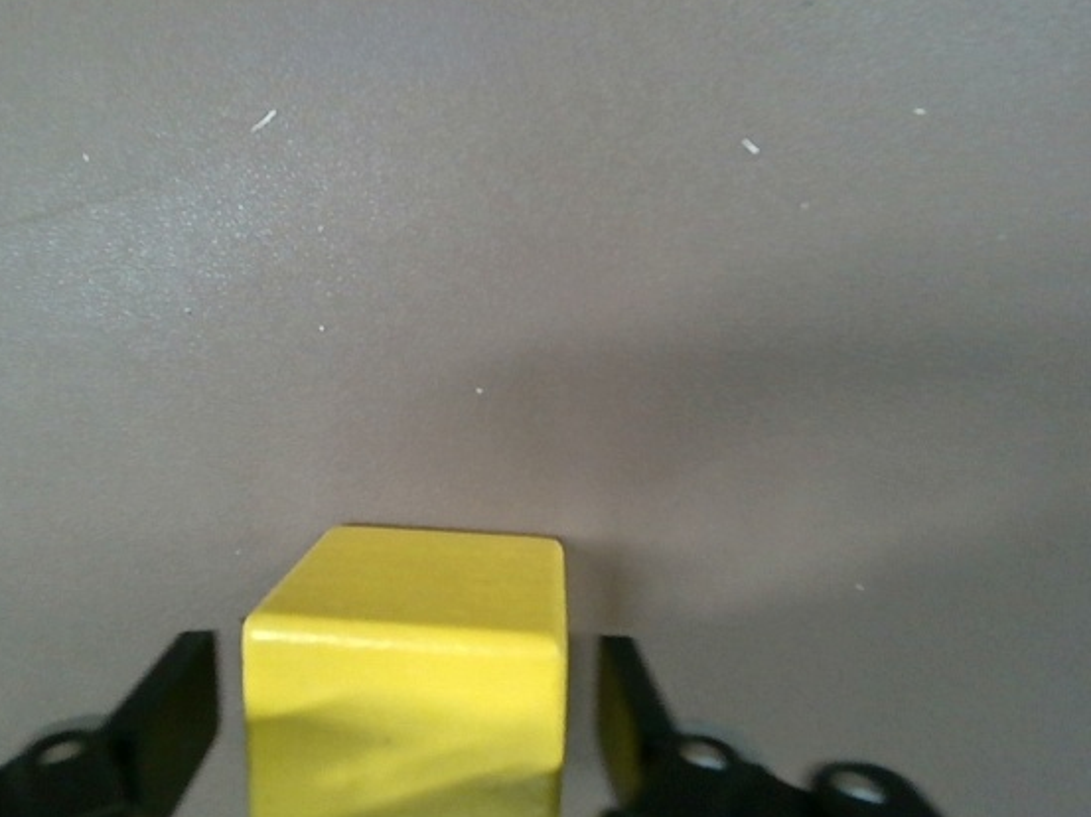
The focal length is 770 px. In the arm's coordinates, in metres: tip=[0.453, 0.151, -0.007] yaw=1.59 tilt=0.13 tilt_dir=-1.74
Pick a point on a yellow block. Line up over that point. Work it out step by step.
Yellow block: at (405, 656)
Going straight down, the gripper lands at: (414, 665)
Offset right in the image ≈ 0.008 m
Offset up in the image ≈ 0.026 m
Image right, in the arm's axes = (cos(yaw), sin(yaw)) = (cos(1.59), sin(1.59)) = (-0.019, 1.000)
Image up, in the arm's axes = (-sin(yaw), cos(yaw)) = (-1.000, -0.019)
Move = offset right * image right + offset up * image up = 0.008 * (-0.019, 1.000) + 0.026 * (-1.000, -0.019) = (-0.026, 0.008) m
Target = tip + move = (0.453, 0.151) + (-0.026, 0.008) = (0.427, 0.159) m
Distance to move = sqrt((-0.026)^2 + 0.008^2) = 0.027 m
Lined up already (within 0.02 m)? 0.027 >= 0.02, so no
